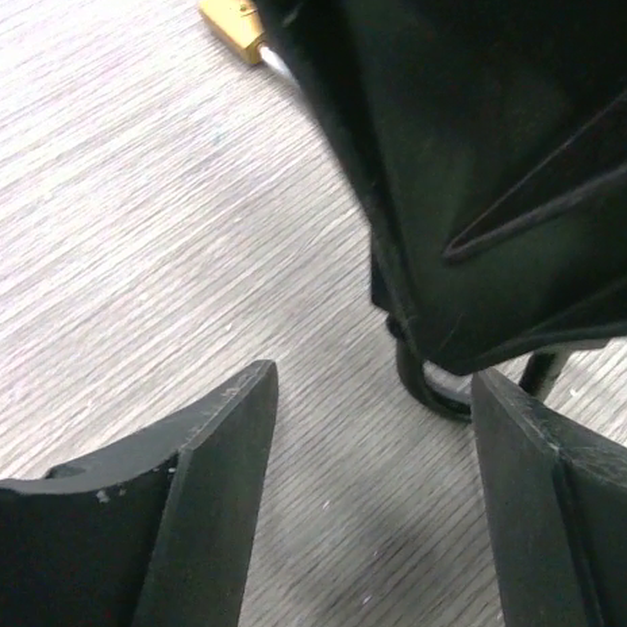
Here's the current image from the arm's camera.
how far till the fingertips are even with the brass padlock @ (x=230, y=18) 17.5 centimetres
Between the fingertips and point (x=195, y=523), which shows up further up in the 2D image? the fingertips
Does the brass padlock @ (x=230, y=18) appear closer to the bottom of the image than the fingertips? no
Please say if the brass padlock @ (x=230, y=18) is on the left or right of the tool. left
